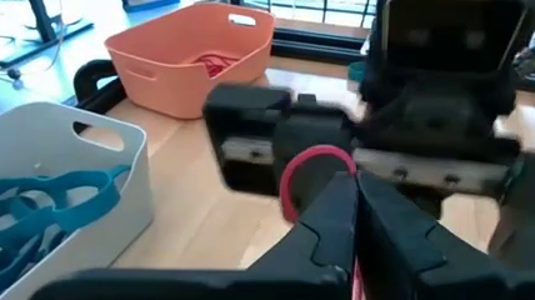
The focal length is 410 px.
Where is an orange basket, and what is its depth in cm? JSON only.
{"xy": [200, 46], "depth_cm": 61.8}
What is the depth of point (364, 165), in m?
0.157
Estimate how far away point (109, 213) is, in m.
0.289
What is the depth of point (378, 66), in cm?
16.2
